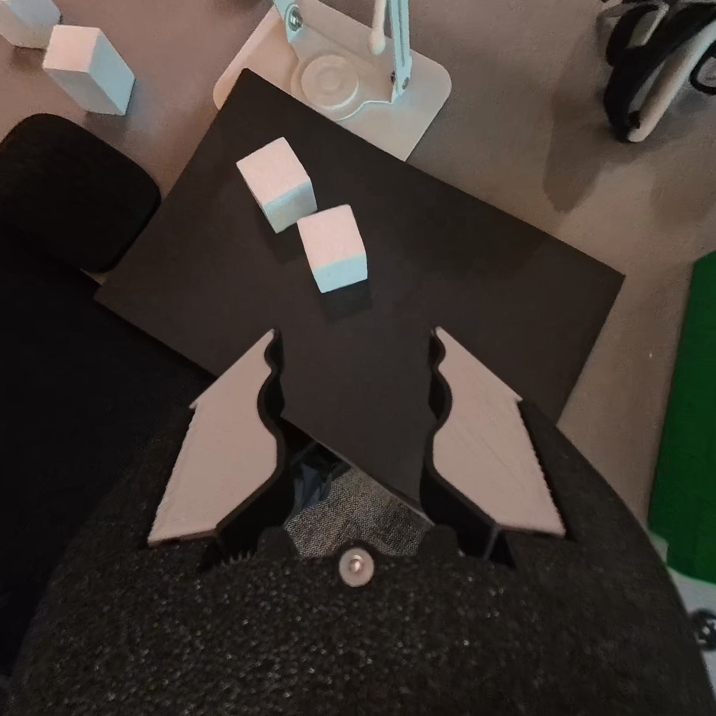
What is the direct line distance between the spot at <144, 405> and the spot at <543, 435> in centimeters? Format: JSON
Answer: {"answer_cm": 26.7}
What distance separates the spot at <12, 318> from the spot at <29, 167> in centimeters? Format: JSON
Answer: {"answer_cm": 21.0}
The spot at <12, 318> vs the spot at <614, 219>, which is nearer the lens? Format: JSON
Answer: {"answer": "spot at <12, 318>"}
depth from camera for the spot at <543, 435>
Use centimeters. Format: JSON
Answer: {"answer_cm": 8.1}
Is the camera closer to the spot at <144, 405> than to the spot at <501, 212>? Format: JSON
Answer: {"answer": true}
